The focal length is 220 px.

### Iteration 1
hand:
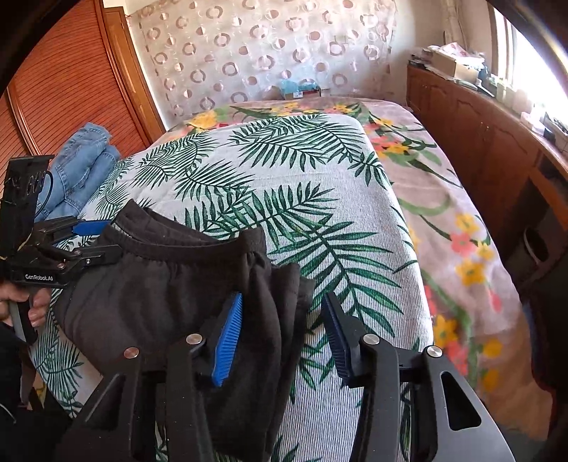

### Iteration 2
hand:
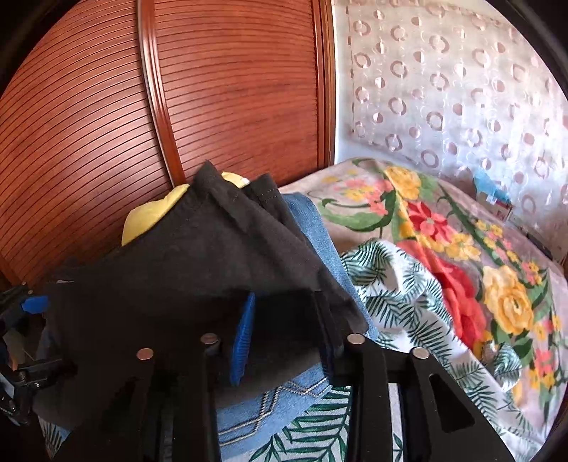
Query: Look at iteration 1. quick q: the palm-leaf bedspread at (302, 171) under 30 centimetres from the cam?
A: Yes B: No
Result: A
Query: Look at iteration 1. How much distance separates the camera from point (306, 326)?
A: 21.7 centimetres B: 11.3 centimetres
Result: B
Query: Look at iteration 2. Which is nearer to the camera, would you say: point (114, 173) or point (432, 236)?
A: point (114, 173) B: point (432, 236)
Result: A
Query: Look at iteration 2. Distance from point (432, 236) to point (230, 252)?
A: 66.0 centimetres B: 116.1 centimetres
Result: A
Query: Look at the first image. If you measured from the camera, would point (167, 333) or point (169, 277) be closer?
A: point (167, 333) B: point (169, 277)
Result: A
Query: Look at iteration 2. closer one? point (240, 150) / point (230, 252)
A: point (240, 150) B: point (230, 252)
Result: B
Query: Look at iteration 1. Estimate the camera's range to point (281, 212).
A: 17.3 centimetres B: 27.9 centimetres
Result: A
